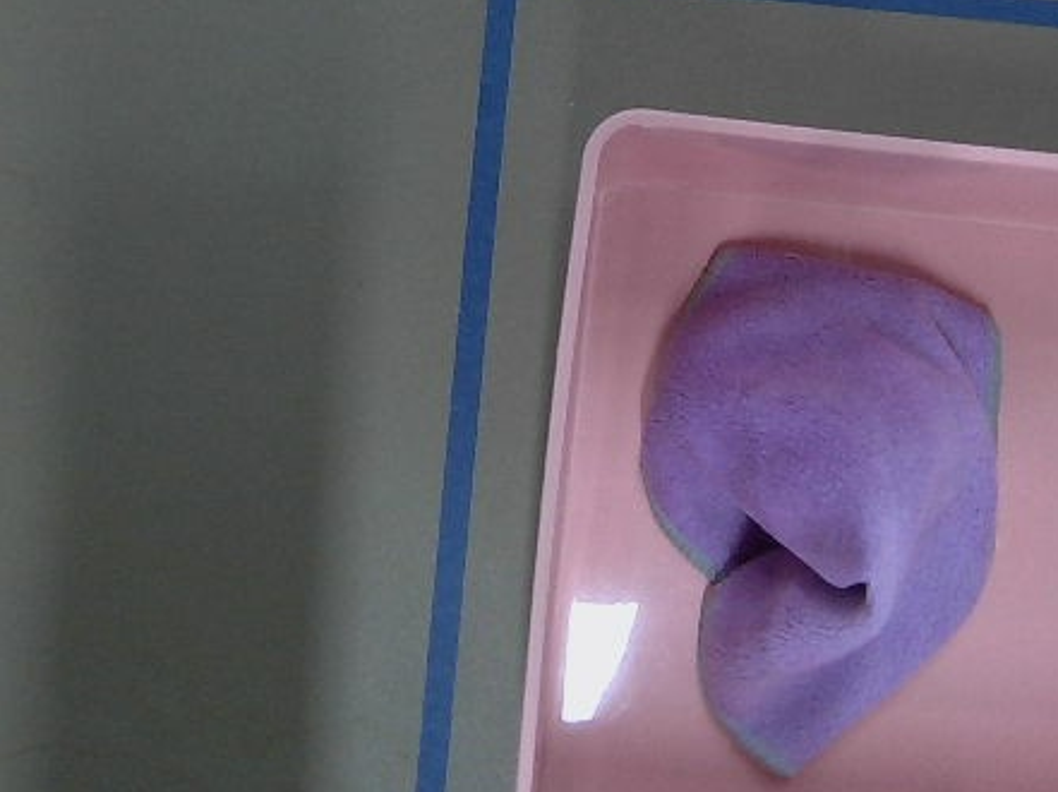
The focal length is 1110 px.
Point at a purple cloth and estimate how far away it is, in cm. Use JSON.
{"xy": [821, 394], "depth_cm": 32.8}
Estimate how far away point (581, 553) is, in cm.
38.3
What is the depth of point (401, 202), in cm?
38.7
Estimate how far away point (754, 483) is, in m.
0.331
